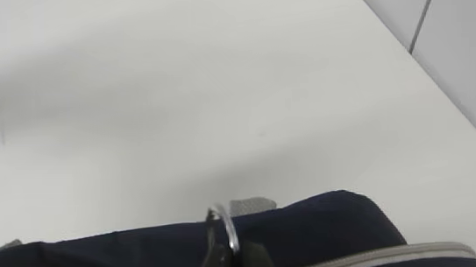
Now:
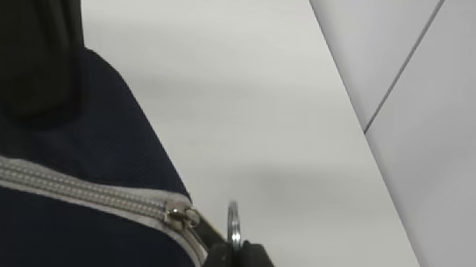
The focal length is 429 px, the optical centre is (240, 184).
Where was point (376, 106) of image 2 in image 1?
[414, 27]
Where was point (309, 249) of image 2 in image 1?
[403, 197]
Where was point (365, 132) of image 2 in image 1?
[411, 51]
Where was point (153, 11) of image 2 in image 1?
[159, 12]
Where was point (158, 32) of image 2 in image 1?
[175, 34]
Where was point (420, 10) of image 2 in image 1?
out of view
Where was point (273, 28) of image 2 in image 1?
out of view
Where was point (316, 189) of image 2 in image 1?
[387, 135]
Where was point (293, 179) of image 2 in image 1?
[361, 134]
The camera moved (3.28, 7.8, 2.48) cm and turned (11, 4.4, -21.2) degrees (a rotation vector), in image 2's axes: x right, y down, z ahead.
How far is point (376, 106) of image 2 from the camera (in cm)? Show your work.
Same point in image 1: (414, 27)
Lens distortion: small
With the camera's turn undone = (414, 27) rotated by (-11, -4.4, 21.2) degrees = (399, 178)
Parallax in y = 178 - 106 = 72 px
Pixels from centre = 178 - 184 = -6 px
Depth = (focal length · move down - pixels from centre · move ahead) / parallax = (429 · 7.8 - (-6) · 2.48) / 72 = (3346.2 - (-14.88)) / 72 = 3361.08 / 72 = 46.7 cm
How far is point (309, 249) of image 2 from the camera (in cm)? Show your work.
Same point in image 1: (403, 197)
Lens distortion: small
With the camera's turn undone = (403, 197) rotated by (-11, -4.4, 21.2) degrees = (341, 331)
Parallax in y = 331 - 249 = 82 px
Pixels from centre = 331 - 184 = 147 px
Depth = (focal length · move down - pixels from centre · move ahead) / parallax = (429 · 7.8 - 147 · 2.48) / 82 = (3346.2 - 364.56) / 82 = 2981.64 / 82 = 36.4 cm
